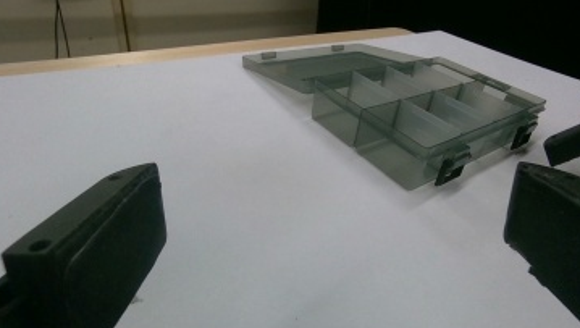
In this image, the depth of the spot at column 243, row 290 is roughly 184 mm.
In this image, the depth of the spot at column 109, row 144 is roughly 271 mm.
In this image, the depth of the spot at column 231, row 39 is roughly 1685 mm.
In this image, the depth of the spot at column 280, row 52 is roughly 464 mm.
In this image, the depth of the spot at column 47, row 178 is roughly 234 mm.
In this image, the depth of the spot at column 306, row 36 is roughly 635 mm.
